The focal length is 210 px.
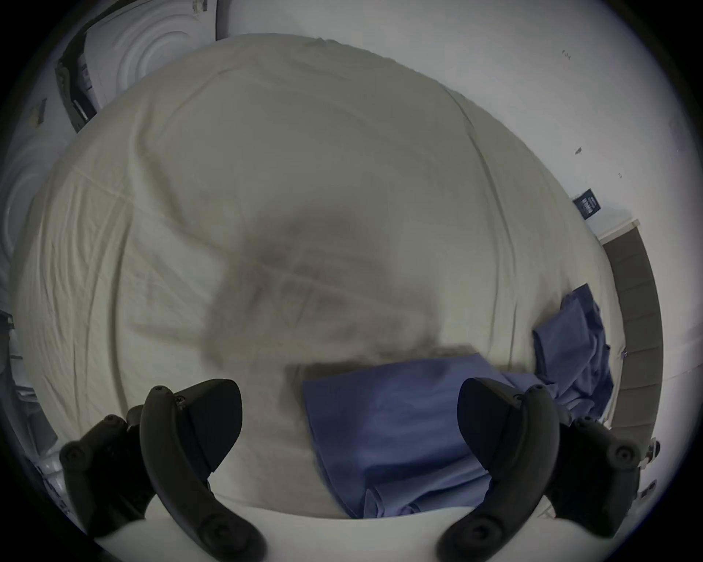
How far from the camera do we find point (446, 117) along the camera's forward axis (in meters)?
0.249

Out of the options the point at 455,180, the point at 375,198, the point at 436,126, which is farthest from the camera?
the point at 436,126

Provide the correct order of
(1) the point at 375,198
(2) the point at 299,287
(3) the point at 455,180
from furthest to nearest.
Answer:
(3) the point at 455,180, (1) the point at 375,198, (2) the point at 299,287

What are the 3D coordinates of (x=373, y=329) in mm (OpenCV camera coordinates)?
(12, 27, 115)

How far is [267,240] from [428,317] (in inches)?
4.31

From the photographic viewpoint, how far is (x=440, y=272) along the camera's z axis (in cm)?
13.9

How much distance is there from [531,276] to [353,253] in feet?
0.679

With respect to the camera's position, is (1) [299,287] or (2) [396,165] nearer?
(1) [299,287]

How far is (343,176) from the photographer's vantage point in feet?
0.468

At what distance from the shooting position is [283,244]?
11.5 centimetres

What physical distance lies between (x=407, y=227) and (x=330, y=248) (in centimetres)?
6.0

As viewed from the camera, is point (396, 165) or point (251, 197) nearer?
point (251, 197)

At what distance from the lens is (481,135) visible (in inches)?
10.81

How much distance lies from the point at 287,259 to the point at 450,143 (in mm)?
255

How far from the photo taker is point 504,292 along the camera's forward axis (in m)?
0.155

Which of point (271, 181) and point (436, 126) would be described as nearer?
point (271, 181)

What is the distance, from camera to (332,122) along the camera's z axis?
6.41 inches

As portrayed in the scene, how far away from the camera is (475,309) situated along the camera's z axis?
0.139 m

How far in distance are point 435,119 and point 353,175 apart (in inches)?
8.58

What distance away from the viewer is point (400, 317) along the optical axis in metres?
0.121

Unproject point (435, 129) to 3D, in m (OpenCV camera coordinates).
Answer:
(0.112, -0.205, 0.216)

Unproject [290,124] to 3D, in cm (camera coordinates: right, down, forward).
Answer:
(-5.6, -14.3, 14.9)

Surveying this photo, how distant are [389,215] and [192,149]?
174 millimetres
